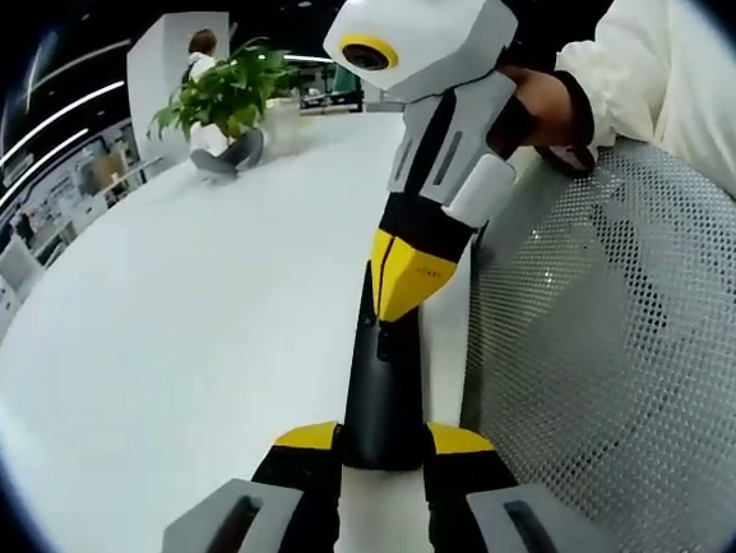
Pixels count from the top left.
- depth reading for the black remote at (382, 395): 0.123 m
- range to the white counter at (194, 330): 0.179 m
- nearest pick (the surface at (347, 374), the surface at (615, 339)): The surface at (615, 339)
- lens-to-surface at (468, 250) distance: 0.223 m
